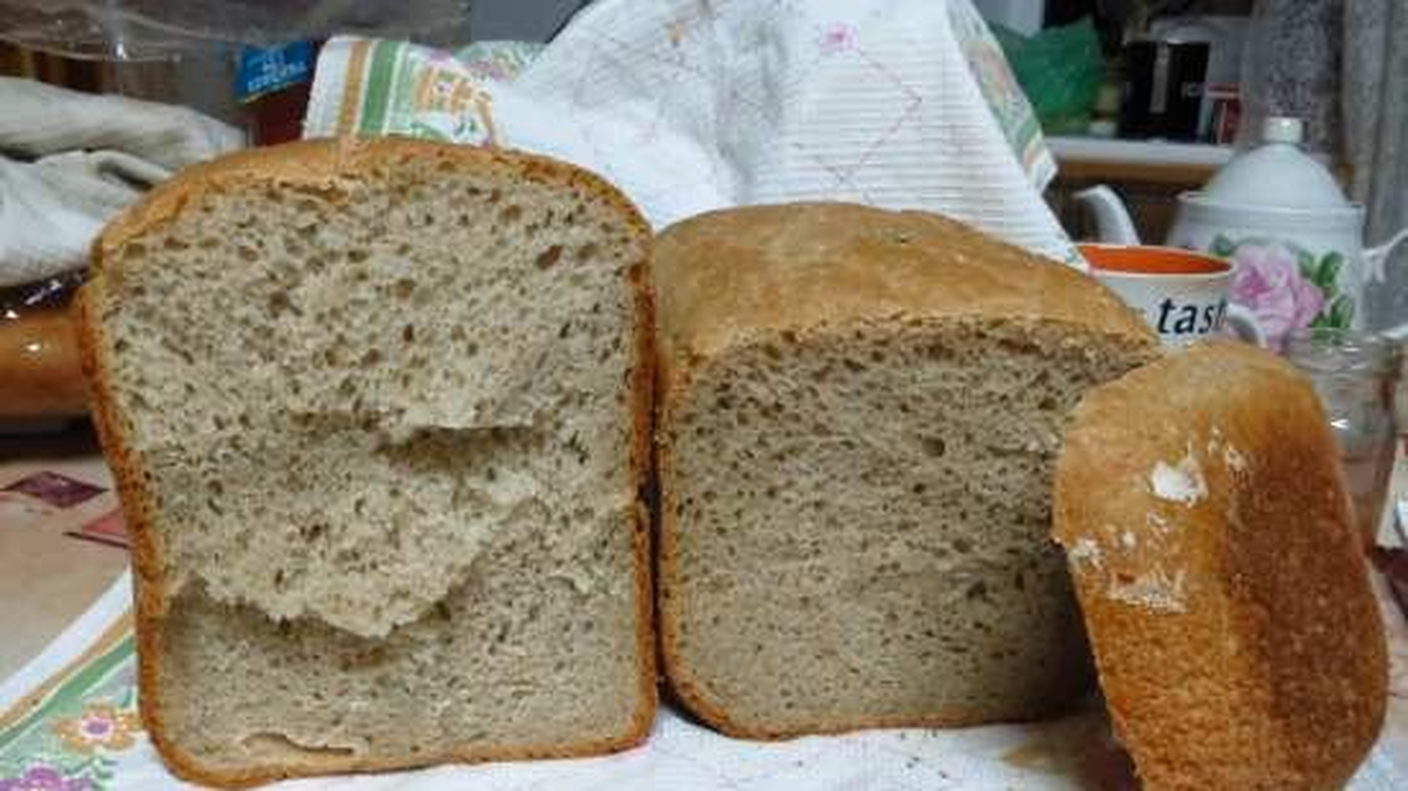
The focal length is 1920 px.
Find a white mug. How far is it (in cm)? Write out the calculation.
Location: (1173, 290)
Opposite edges: (1079, 247), (1265, 341)
Span in the image = sqrt((1265 - 1079)^2 + (341 - 247)^2) = 208 px
True span: about 10.8 cm
Distance from the camera = focal length * true span / span in the image = 1920 * 10.8 / 208 = 99.7 cm
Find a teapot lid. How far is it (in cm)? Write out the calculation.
Location: (1276, 175)
Opposite edges: (1217, 172), (1337, 183)
Span in the image = sqrt((1337 - 1217)^2 + (183 - 172)^2) = 121 px
True span: about 6.9 cm
Distance from the camera = focal length * true span / span in the image = 1920 * 6.9 / 121 = 109.5 cm
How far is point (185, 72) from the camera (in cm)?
123.1
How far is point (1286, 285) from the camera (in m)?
1.084
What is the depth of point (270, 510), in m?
0.785
